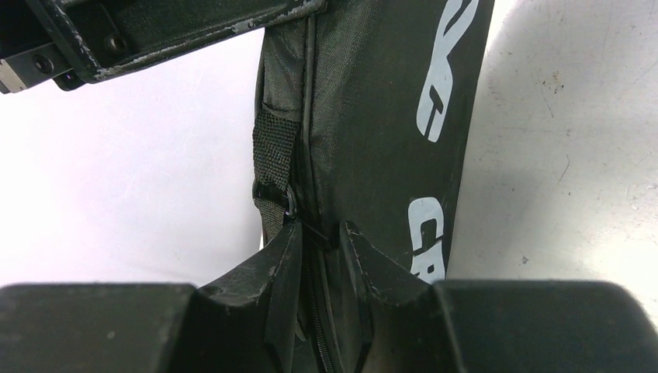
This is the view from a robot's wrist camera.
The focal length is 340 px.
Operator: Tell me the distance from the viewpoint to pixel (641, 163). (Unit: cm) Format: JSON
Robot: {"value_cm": 19}
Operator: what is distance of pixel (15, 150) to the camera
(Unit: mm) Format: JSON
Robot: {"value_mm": 508}
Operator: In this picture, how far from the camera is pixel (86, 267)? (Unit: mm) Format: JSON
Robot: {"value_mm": 588}
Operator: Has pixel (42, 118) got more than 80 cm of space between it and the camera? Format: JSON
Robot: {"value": false}
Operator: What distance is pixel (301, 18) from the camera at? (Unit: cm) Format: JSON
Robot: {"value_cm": 12}
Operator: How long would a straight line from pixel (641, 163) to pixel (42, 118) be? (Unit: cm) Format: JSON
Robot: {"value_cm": 70}
